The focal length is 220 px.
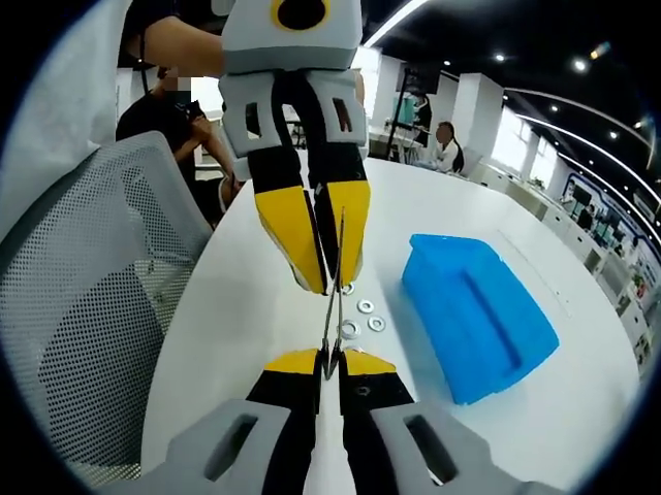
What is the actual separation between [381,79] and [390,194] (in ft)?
14.127

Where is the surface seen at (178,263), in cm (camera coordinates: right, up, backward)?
(-18.4, -1.3, -21.3)

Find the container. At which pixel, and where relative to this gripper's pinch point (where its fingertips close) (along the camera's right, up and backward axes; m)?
[475, 315], offset (0.154, -0.008, -0.070)

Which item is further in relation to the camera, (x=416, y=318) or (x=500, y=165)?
(x=500, y=165)

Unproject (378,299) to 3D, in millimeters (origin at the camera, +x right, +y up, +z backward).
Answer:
(45, -46, -205)

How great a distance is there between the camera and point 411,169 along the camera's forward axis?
710 mm

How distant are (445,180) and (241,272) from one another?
2.468 feet

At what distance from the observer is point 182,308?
0.157 m

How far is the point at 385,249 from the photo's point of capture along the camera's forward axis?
0.910ft

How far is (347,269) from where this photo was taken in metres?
0.092

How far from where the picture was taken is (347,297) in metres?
0.203

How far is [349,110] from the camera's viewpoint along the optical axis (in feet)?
0.324

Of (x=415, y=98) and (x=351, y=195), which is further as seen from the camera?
(x=415, y=98)

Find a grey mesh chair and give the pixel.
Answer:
(94,310)

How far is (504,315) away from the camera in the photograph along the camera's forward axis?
181 mm

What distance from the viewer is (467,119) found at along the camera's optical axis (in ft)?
9.539

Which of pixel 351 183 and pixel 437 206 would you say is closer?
pixel 351 183

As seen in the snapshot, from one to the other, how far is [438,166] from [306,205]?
2458mm

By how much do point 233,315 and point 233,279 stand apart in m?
0.043
